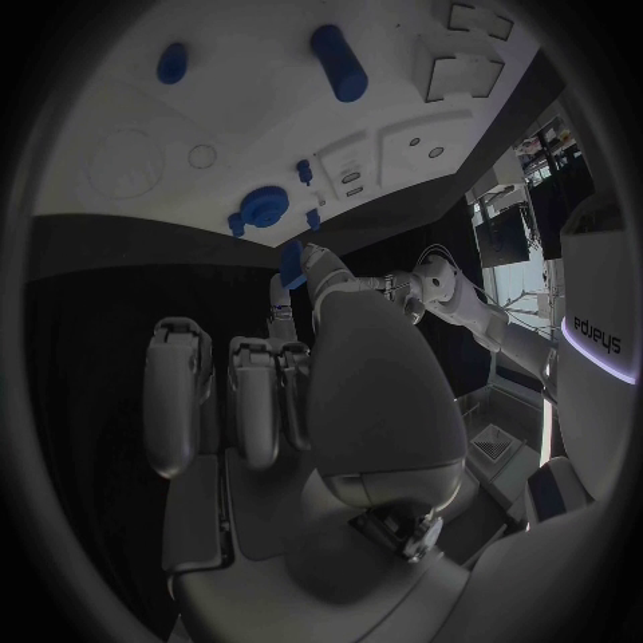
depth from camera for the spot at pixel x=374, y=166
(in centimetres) ~19.1cm
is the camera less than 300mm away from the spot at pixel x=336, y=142 yes
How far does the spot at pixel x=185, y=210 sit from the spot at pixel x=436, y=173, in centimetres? ~36.3cm
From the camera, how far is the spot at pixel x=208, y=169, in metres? ~0.116m
